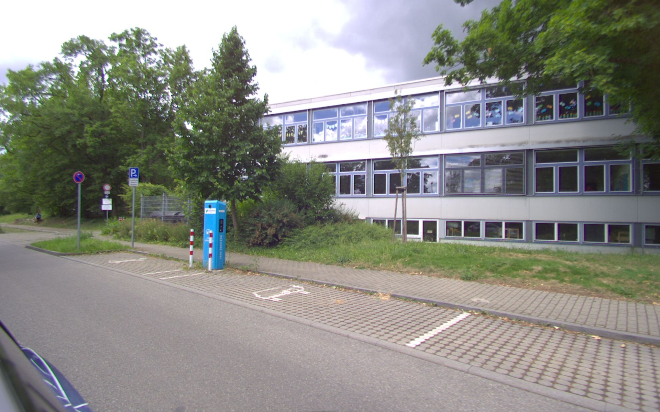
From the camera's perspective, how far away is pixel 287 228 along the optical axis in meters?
12.9

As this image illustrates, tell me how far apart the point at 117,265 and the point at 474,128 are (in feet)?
62.8

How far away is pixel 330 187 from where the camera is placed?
582 inches

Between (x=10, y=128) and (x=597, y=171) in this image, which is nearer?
(x=597, y=171)

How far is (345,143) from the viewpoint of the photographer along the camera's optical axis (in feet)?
78.3

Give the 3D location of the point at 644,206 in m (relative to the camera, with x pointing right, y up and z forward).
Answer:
(15.62, -0.08, 16.76)

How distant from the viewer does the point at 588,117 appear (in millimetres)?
17903

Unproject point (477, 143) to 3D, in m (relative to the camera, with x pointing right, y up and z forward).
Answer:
(8.98, 3.50, 20.16)

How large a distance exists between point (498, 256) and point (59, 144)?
138 feet

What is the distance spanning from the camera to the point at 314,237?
1227 centimetres

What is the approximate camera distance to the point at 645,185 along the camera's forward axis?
55.1 feet

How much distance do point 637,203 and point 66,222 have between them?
49.4 meters

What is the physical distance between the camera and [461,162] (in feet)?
77.2

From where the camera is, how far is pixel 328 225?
49.2 ft

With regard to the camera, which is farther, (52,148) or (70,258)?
(52,148)

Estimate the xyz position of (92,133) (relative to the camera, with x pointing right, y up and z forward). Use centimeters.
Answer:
(-2050, 614, 3024)

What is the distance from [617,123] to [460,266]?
15.9 metres

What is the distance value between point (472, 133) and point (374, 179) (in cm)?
655

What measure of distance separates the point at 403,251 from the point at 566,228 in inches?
677

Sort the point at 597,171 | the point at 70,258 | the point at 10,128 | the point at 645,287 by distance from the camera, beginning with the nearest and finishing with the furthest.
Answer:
the point at 645,287, the point at 70,258, the point at 597,171, the point at 10,128

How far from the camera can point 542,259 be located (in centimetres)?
828

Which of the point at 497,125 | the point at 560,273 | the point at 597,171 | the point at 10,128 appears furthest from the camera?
the point at 10,128

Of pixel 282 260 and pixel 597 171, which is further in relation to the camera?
pixel 597 171
